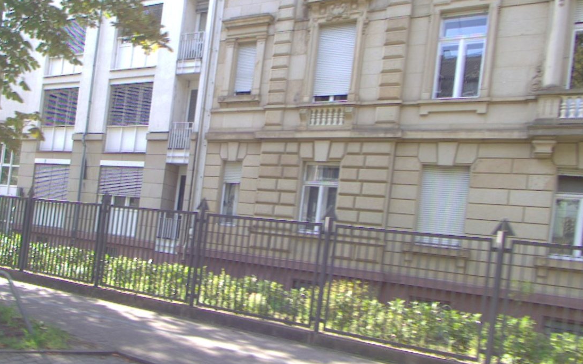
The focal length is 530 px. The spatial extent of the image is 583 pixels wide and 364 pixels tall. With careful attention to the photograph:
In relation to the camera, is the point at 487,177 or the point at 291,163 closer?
the point at 487,177

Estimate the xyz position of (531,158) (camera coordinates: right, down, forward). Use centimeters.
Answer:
(553, -48, 1338)

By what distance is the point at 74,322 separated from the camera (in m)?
7.75

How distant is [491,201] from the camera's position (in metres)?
13.5

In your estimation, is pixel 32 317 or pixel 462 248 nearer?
pixel 32 317

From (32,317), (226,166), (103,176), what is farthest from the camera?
(103,176)

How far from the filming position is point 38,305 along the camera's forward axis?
28.7 ft

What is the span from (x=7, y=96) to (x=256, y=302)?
210 inches

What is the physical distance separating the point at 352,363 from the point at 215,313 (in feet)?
9.32

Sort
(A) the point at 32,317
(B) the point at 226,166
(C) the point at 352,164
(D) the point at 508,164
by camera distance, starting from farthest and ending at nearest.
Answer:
1. (B) the point at 226,166
2. (C) the point at 352,164
3. (D) the point at 508,164
4. (A) the point at 32,317

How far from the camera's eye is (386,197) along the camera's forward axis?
1445cm

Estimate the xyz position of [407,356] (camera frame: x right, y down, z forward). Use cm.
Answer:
(170, 248, 783)

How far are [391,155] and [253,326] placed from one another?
284 inches

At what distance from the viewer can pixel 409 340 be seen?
8239 mm

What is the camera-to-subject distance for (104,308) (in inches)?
364

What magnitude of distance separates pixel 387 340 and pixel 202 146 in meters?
10.7

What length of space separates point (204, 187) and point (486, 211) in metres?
8.29

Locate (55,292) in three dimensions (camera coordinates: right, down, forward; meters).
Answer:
(-5.01, 2.24, 10.48)

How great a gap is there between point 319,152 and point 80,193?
31.5 feet

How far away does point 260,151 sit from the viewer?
53.6 feet

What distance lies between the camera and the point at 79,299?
9923 millimetres

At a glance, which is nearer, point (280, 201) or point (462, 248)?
point (462, 248)

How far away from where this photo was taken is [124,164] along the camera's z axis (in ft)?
61.0
